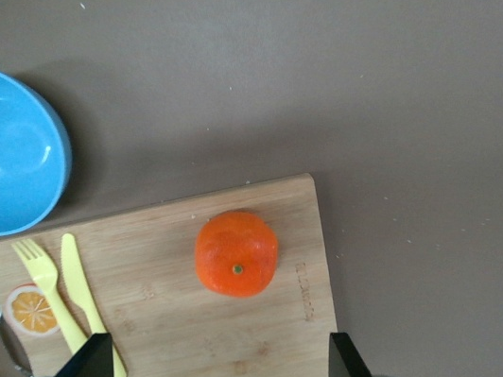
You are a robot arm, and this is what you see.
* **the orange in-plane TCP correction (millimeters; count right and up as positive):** [+4, +9]
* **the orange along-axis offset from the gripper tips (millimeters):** 130
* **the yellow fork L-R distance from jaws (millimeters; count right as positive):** -179
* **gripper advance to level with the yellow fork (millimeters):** 182
